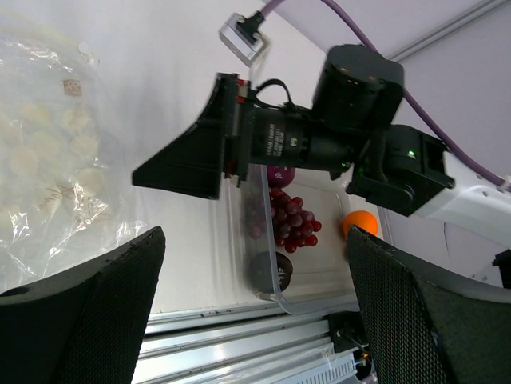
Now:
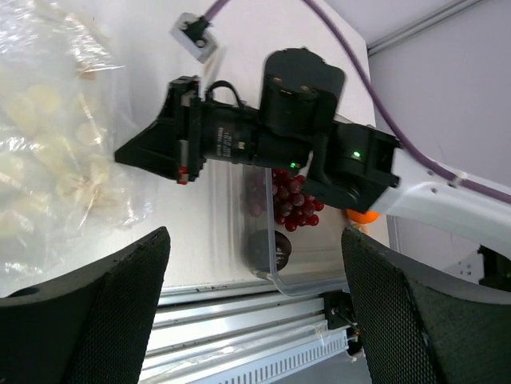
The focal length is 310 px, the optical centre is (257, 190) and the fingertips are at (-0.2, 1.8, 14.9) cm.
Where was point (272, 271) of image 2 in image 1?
[276, 291]
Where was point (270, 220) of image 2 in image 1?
[270, 241]
